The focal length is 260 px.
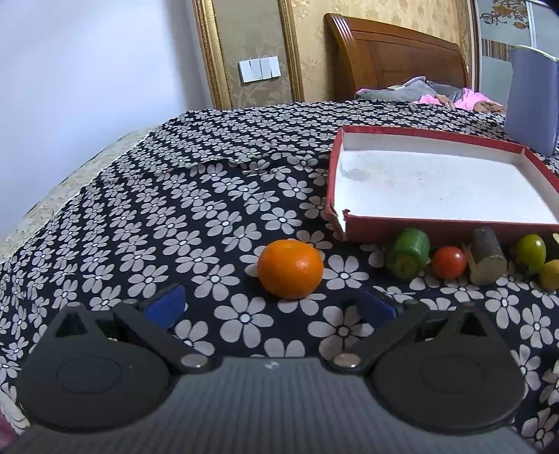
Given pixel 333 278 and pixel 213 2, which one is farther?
pixel 213 2

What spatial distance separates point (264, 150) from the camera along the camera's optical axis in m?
0.386

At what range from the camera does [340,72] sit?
107.9 cm

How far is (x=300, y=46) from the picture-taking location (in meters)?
0.970

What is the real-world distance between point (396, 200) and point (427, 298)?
125 millimetres

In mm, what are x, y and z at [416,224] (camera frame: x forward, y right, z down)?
(172, 107, 1)

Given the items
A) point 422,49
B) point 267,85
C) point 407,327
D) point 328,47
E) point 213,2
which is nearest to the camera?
point 407,327

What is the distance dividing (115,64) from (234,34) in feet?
1.483

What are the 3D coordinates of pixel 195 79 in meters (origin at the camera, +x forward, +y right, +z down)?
(0.871, -0.291, -0.556)

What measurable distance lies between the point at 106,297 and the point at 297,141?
13.39 inches

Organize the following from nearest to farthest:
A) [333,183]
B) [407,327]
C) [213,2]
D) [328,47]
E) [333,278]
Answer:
[407,327], [333,278], [333,183], [213,2], [328,47]

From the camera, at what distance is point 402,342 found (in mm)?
69

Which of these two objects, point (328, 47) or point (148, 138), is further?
point (328, 47)

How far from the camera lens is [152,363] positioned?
0.057 meters

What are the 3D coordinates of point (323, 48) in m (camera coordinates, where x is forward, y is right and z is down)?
(1.030, 0.251, -0.834)

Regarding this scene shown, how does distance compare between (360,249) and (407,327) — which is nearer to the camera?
(407,327)

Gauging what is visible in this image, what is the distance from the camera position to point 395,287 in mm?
168

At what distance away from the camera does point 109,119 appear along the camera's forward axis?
2.470 feet

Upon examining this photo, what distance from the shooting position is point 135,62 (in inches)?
28.14

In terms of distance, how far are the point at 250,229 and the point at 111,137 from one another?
0.845 meters

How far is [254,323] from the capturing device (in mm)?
154

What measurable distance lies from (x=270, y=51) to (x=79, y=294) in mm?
1045

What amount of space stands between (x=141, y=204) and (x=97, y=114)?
69.9 centimetres
